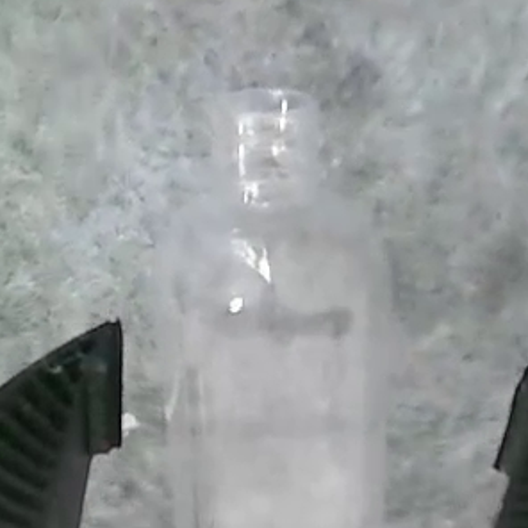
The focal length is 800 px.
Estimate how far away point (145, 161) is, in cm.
16.3
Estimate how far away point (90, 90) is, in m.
0.158
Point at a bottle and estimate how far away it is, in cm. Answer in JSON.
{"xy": [279, 338], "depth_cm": 18.0}
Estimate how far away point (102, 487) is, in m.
0.195
